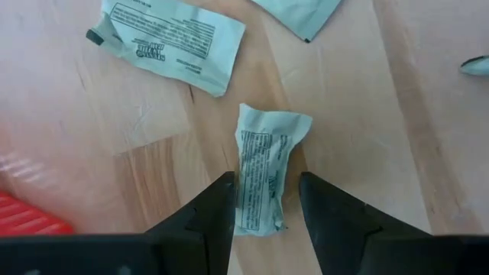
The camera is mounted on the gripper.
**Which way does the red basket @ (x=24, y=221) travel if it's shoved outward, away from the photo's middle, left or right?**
left

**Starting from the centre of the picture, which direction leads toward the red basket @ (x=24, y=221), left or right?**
left

